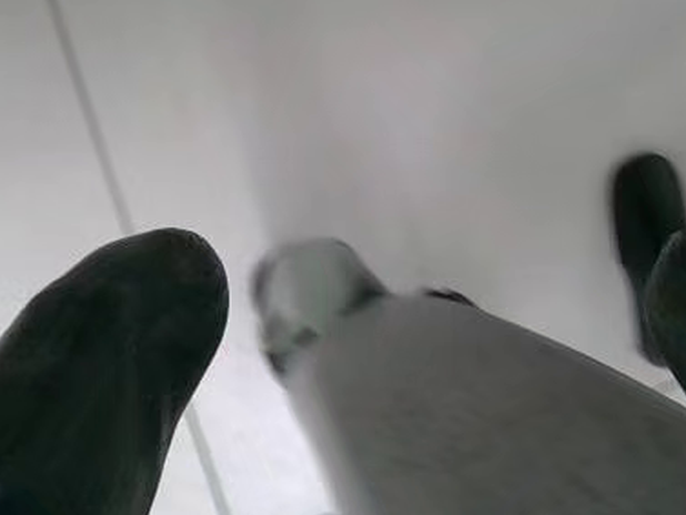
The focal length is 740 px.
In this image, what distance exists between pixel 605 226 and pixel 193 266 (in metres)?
0.58

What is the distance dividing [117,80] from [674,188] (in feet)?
1.55

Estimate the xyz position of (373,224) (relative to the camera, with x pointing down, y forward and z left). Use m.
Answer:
(-0.027, 0.598, -0.025)

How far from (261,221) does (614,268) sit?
0.984 ft

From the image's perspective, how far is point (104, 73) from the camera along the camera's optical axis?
579mm

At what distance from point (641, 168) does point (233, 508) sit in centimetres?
44.3

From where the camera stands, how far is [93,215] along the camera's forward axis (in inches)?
22.67

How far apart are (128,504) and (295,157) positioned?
530mm

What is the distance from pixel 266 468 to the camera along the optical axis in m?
0.61

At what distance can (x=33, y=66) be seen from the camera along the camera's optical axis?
573 mm

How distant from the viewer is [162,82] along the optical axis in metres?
0.58

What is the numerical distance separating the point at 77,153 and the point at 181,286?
0.53m

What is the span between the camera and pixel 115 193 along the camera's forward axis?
578 mm

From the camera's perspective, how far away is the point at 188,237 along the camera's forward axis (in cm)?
9.8

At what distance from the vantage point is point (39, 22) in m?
0.57

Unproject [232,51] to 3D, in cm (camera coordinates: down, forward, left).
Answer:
(-16.5, 59.0, 8.9)

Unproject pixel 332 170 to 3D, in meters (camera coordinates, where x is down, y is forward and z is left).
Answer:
(-0.071, 0.597, 0.008)

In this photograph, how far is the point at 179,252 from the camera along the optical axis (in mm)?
93
